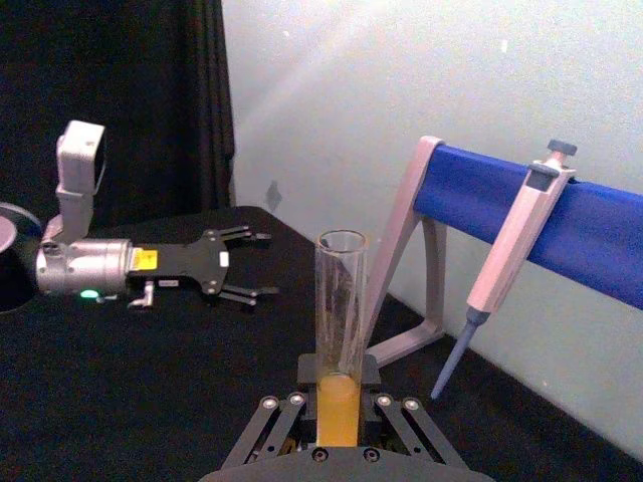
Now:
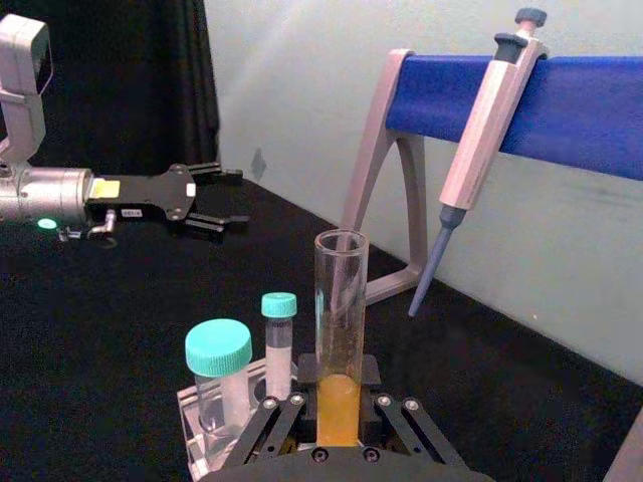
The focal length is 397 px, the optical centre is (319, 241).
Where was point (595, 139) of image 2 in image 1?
[618, 269]
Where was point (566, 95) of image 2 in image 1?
[592, 222]
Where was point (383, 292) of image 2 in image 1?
[400, 352]
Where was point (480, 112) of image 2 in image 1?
[511, 230]
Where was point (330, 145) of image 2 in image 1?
[348, 191]
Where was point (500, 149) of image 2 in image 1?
[527, 258]
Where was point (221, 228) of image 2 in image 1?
[253, 301]
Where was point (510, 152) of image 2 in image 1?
[537, 262]
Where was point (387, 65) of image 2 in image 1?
[418, 151]
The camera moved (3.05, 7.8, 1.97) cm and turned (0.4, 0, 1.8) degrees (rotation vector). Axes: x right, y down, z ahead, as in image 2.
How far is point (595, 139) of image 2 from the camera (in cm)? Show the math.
Match in image 1: (618, 269)
Lens distortion: small
With the camera's turn undone = (618, 269) rotated by (-0.4, 0, -1.8) degrees = (619, 262)
Disparity in y = 262 - 139 = 123 px
Pixels from centre = 262 - 241 = 21 px
Depth = (focal length · move down - pixels from centre · move ahead) / disparity = (397 · 7.8 - 21 · 1.97) / 123 = (3096.6 - 41.37) / 123 = 3055.23 / 123 = 24.8 cm
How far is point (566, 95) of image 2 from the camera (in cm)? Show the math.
Match in image 1: (592, 222)
Lens distortion: small
With the camera's turn undone = (592, 222) rotated by (-0.4, 0, -1.8) degrees = (591, 216)
Disparity in y = 216 - 95 = 121 px
Pixels from centre = 216 - 241 = -25 px
Depth = (focal length · move down - pixels from centre · move ahead) / disparity = (397 · 7.8 - (-25) · 1.97) / 121 = (3096.6 - (-49.25)) / 121 = 3145.85 / 121 = 26.0 cm
